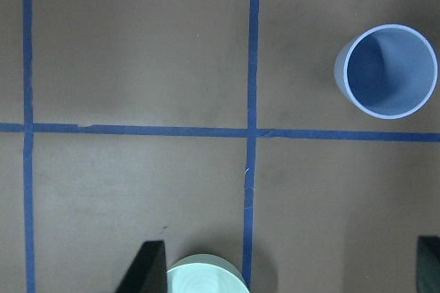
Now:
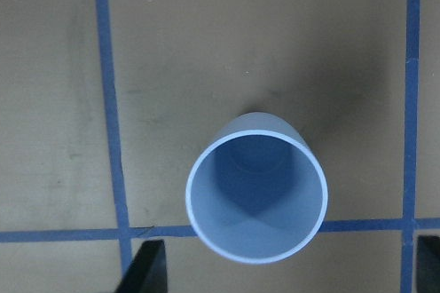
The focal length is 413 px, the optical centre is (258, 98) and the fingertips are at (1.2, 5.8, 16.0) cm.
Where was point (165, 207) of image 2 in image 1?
[284, 114]
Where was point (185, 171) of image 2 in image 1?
[303, 87]
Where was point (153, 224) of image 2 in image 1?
[274, 126]
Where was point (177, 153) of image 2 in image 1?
[298, 73]
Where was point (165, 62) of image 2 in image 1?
[297, 2]
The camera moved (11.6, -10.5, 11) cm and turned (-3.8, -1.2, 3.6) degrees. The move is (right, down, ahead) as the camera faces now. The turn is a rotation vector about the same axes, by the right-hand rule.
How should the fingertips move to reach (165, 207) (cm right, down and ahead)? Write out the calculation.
Match in image 1: (284, 114)
Lens distortion: small
With the camera's turn undone = (284, 114) rotated by (3.8, 1.2, -3.6) degrees = (293, 85)
Disparity in x = 293 − 165 = 128 px
Pixels from centre = 293 − 258 = 35 px
Depth = (focal length × move right − pixels from centre × move ahead) / disparity = (413 × 11.6 − 35 × 11) / 128 = (4790.8 − 385) / 128 = 4405.8 / 128 = 34.4 cm
Right of the camera = (x − centre x) × depth / focal length = (165 − 258) × 34.4 / 413 = -7.7 cm
Down from the camera = (y − centre y) × depth / focal length = (207 − 98) × 34.4 / 413 = 9.1 cm
Offset = (right, down, depth) − fingertips = (-7.7, 9.1, 34.4) − (1.2, 5.8, 16.0) = (-8.9, 3.3, 18.4) cm
If I closed now, would that point be between the fingertips? no
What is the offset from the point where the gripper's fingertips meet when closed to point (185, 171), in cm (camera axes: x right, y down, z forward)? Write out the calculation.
Match in image 1: (303, 87)
Lens distortion: small
With the camera's turn undone = (303, 87) rotated by (3.8, 1.2, -3.6) degrees = (310, 56)
Disparity in x = 310 − 185 = 125 px
Pixels from centre = 310 − 258 = 52 px
Depth = (focal length × move right − pixels from centre × move ahead) / disparity = (413 × 11.6 − 52 × 11) / 125 = (4790.8 − 572) / 125 = 4218.8 / 125 = 33.8 cm
Right of the camera = (x − centre x) × depth / focal length = (185 − 258) × 33.8 / 413 = -6.0 cm
Down from the camera = (y − centre y) × depth / focal length = (171 − 98) × 33.8 / 413 = 6.0 cm
Offset = (right, down, depth) − fingertips = (-6.0, 6.0, 33.8) − (1.2, 5.8, 16.0) = (-7.2, 0.2, 17.8) cm
If I closed now, would that point be between the fingertips? no
